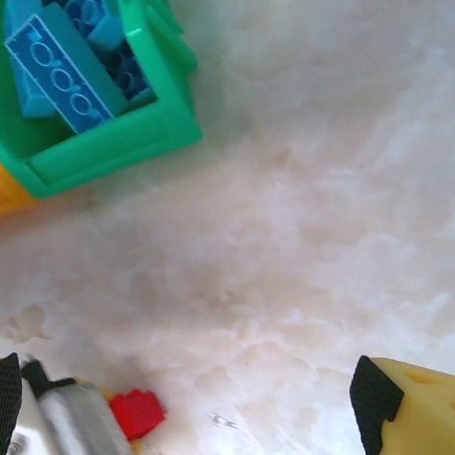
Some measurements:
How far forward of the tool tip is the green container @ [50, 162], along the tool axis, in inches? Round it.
7 inches forward.
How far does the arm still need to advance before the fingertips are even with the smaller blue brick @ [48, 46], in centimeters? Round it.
Something like 17 centimeters.
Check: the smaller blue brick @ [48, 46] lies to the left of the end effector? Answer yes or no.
yes
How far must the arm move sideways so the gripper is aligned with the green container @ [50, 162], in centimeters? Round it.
8 centimeters left, roughly.
